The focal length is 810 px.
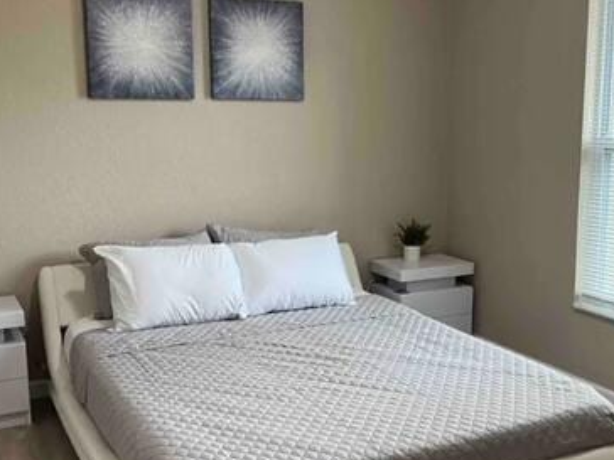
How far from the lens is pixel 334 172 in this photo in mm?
4442

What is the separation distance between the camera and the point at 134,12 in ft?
12.7

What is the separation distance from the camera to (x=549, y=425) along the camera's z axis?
250 cm

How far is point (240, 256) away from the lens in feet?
12.4

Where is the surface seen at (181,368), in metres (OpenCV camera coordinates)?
(-0.46, 0.51, 3.02)

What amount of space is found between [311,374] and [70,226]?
1.61m

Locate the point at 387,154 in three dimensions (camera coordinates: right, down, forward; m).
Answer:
(0.46, -0.43, 4.55)

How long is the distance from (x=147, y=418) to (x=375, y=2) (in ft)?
9.04

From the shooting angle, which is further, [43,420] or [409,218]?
[409,218]

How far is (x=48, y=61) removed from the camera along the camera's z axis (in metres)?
3.80

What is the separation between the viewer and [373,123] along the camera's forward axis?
14.8ft

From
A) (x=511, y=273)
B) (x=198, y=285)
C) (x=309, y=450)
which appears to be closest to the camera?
(x=309, y=450)

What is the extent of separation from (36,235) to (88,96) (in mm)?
693

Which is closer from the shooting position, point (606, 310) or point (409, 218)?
point (606, 310)

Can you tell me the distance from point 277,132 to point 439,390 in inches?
76.9

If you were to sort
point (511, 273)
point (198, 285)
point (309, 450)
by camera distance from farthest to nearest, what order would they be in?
point (511, 273) → point (198, 285) → point (309, 450)

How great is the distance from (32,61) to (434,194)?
89.4 inches

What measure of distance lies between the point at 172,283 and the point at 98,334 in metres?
0.37

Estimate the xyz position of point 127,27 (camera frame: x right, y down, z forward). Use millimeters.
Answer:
(-839, -951, 3877)

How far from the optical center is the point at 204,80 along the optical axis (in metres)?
4.09

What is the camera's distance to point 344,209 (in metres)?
4.50

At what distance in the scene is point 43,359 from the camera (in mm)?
3968

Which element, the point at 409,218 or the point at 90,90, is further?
the point at 409,218
